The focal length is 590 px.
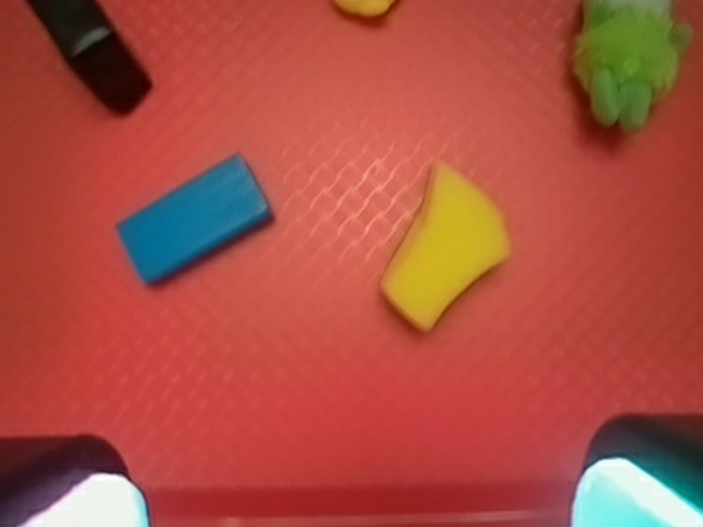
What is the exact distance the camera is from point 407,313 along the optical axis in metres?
0.222

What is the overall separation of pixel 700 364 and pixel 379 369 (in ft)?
0.453

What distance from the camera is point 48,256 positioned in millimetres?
257

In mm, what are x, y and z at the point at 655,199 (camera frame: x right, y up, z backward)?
(133, 28, -254)

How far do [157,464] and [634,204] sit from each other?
235 mm

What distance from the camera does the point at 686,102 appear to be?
257 millimetres

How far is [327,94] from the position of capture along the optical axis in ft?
0.847

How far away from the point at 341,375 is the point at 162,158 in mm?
124

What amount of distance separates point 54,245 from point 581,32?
247mm

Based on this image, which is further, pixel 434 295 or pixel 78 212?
pixel 78 212

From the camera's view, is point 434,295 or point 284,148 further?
point 284,148

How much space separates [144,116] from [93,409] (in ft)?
0.432

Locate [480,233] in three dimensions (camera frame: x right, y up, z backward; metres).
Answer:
(0.049, 0.011, -0.224)

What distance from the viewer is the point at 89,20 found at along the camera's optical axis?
21.5 centimetres

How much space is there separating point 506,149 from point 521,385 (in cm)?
10.1

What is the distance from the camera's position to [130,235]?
0.793 feet

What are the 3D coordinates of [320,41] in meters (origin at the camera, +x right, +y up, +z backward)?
(-0.014, 0.099, -0.260)

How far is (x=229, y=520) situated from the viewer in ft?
0.767

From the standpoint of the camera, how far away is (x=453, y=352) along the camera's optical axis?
0.248 meters

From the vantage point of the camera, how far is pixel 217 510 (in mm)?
238
